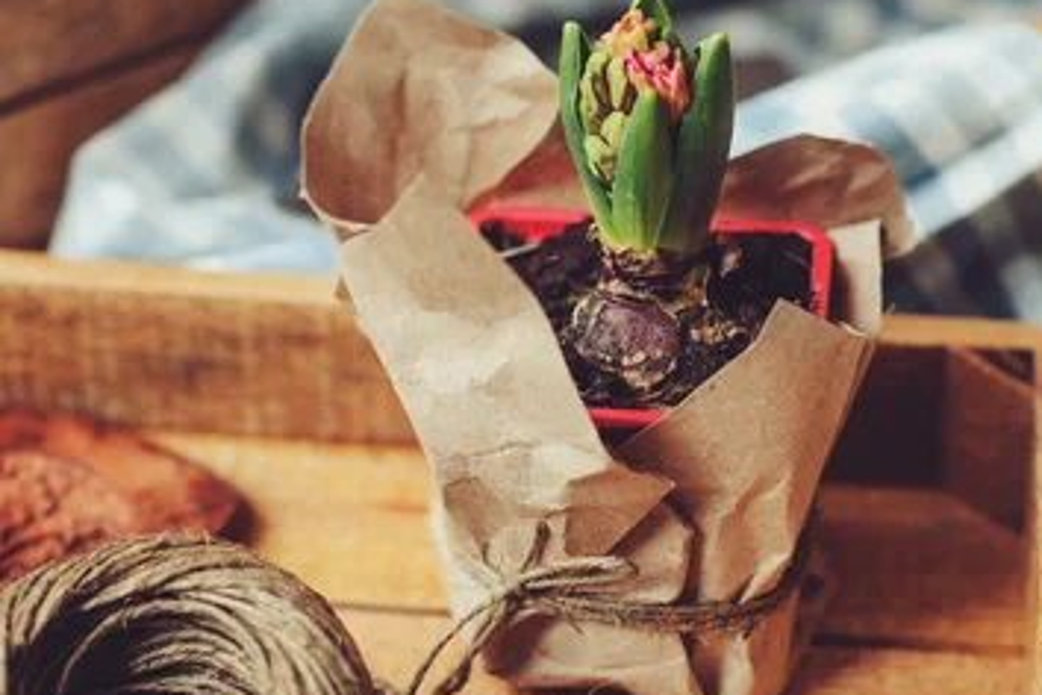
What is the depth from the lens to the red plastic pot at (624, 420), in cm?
67.7
